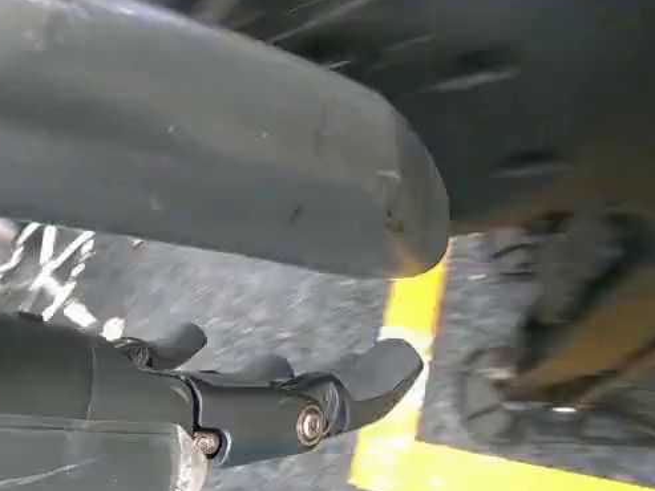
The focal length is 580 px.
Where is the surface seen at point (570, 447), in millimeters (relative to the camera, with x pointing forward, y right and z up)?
(551, 218, -183)

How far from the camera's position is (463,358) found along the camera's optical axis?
643 mm

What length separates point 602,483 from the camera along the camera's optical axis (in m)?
0.527

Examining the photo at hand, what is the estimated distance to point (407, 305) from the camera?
2.327ft

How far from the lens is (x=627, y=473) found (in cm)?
52.1

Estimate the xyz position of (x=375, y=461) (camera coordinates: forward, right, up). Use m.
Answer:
(0.634, 0.049, -0.232)

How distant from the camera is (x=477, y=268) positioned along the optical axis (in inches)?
27.08

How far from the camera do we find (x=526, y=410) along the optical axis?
1.914 feet

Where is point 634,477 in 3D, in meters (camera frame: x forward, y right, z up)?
(0.518, 0.256, -0.195)

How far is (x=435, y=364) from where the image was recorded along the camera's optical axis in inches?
25.85

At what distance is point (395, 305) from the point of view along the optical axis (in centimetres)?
71.8

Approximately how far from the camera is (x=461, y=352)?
647 mm
